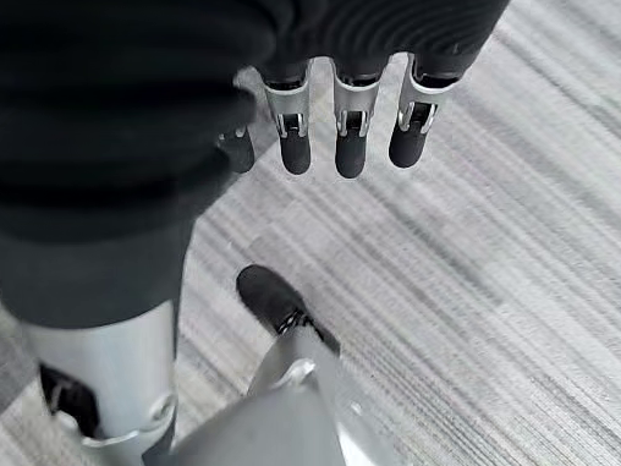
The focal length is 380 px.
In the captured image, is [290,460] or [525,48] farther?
[525,48]

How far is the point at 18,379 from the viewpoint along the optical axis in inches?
21.28

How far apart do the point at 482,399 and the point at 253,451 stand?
52.2cm

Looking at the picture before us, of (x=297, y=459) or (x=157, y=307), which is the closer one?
(x=157, y=307)

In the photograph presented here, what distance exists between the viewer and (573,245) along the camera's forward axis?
55.1cm

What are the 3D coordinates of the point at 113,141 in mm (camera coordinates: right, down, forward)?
(-24, -11, 48)

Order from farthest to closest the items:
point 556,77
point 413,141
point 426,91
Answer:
point 556,77, point 413,141, point 426,91

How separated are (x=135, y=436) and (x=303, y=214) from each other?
51.1 cm

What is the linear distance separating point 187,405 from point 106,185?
1.832 feet

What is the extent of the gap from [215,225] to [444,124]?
0.383 meters

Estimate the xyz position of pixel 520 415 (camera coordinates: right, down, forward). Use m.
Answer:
(0.286, 0.248, 0.503)

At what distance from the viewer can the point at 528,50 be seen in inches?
24.45

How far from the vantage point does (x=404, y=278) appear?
1.813ft

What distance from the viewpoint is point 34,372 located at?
54.4 centimetres

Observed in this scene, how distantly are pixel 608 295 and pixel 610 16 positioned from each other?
0.452 meters

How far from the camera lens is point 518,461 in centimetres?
49.1

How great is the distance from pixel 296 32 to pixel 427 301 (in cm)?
51.8

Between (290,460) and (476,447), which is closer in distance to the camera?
(290,460)

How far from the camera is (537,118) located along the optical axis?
597 mm

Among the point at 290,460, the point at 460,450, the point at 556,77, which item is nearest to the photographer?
the point at 290,460

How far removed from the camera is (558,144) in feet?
1.924

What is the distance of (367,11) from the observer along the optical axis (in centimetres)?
7.4

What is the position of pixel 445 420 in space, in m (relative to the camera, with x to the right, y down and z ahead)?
(0.186, 0.257, 0.508)
